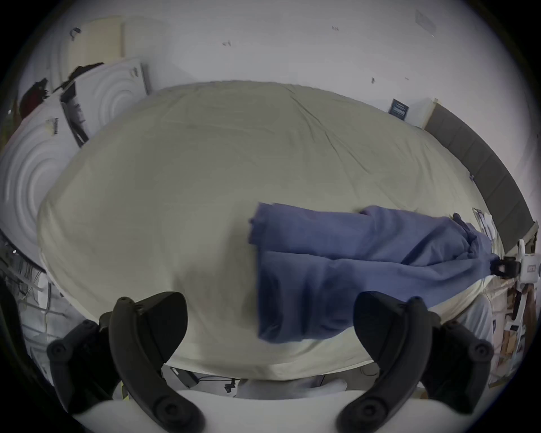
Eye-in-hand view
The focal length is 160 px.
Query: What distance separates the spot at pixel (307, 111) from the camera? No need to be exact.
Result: 0.35 metres
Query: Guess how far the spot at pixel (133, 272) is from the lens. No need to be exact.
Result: 0.13 metres
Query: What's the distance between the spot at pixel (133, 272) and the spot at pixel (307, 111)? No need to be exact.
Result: 0.47 metres
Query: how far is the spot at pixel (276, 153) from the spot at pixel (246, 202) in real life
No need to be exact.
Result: 0.10 metres
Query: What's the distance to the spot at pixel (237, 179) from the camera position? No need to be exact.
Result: 0.20 metres
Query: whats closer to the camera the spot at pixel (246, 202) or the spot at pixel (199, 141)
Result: The spot at pixel (246, 202)
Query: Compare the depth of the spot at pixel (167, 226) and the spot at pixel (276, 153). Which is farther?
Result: The spot at pixel (276, 153)
